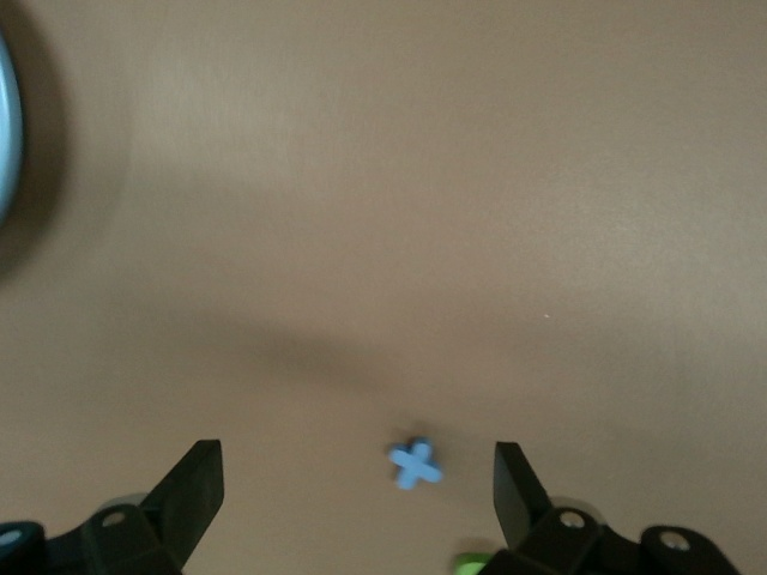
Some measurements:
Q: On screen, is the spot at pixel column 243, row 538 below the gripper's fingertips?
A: yes
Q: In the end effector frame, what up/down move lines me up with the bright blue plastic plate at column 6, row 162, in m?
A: up: 0.120 m
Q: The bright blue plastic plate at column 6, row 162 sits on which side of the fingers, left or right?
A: left
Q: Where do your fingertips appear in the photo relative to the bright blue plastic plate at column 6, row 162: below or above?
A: below
